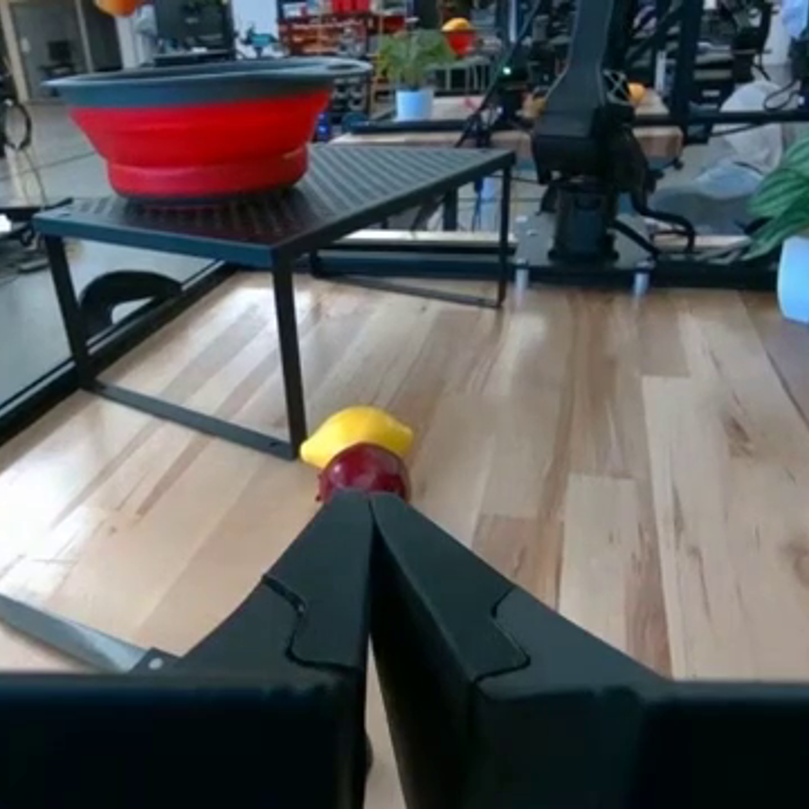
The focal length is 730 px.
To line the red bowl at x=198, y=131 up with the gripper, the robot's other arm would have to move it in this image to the right.
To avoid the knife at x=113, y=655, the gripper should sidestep right.
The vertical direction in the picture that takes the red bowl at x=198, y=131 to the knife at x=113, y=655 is down.
